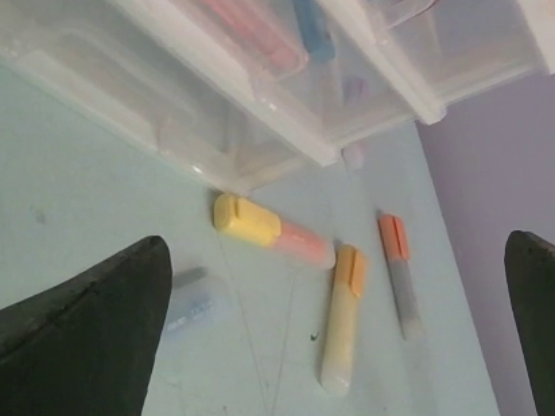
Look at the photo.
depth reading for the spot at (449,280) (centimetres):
65.5
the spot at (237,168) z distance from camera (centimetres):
36.4
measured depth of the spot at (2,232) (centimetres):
23.4
